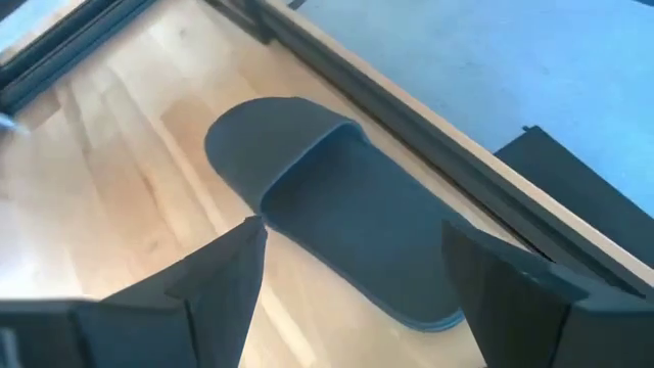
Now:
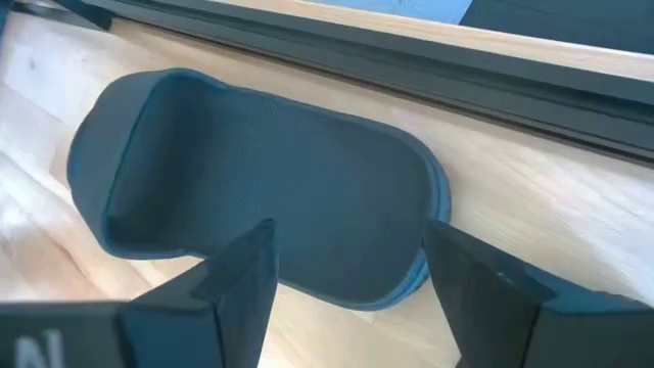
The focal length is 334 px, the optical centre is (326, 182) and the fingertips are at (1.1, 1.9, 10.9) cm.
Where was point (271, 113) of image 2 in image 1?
[388, 173]
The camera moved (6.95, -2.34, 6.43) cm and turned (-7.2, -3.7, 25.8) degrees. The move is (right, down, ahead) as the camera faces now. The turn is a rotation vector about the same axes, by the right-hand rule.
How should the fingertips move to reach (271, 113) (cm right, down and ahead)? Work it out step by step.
Match in image 1: (388, 173)
Lens distortion: small
Corrected for the turn = (388, 173) rotated by (7.2, 3.7, -25.8) degrees = (391, 100)
Disparity in x = 391 - 271 = 120 px
Pixels from centre = 391 - 326 = 65 px
Depth = (focal length · move right - pixels from centre · move ahead) / disparity = (334 · 6.95 - 65 · 6.43) / 120 = (2321.3 - 417.95) / 120 = 1903.35 / 120 = 15.9 cm
Right of the camera = (x - centre x) · depth / focal length = (271 - 326) · 15.9 / 334 = -2.6 cm
Down from the camera = (y - centre y) · depth / focal length = (113 - 182) · 15.9 / 334 = -3.3 cm
From the fingertips = (right, down, depth) - fingertips = (-2.6, -3.3, 15.9) - (1.1, 1.9, 10.9) = (-3.7, -5.2, 5.0) cm
If I closed now, would that point be between the fingertips? no
